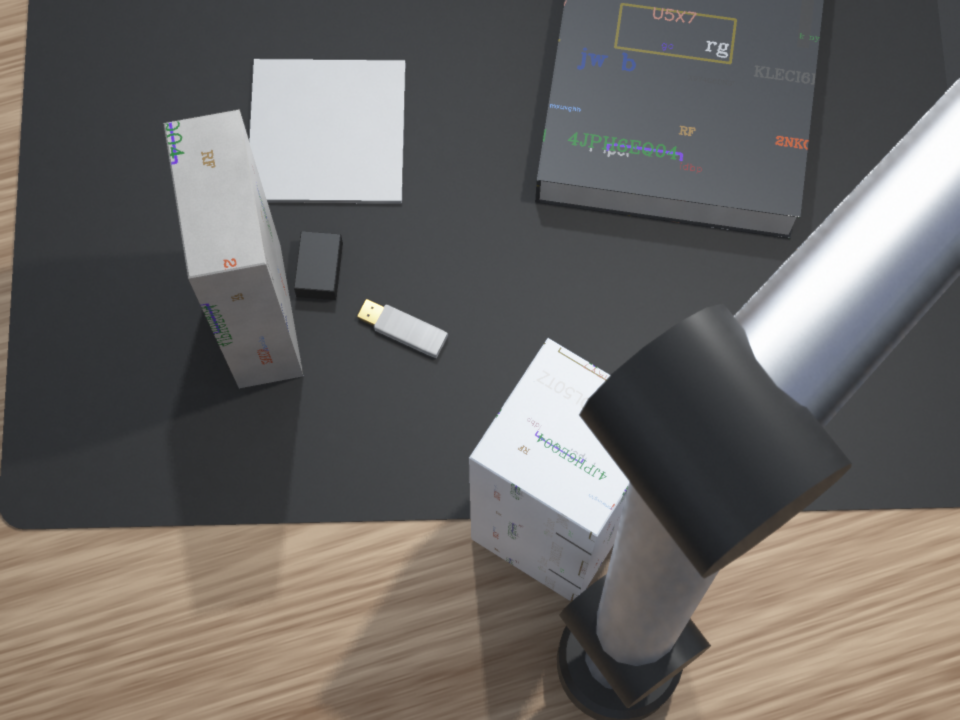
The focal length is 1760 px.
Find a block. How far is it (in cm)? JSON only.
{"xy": [318, 265], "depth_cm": 103.9}
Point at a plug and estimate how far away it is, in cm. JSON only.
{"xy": [404, 328], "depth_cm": 103.7}
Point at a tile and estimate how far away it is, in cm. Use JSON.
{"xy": [328, 130], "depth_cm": 107.8}
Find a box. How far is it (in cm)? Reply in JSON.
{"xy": [233, 247], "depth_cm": 85.8}
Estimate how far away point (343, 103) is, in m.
1.084
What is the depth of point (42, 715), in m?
0.979
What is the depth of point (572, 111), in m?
1.049
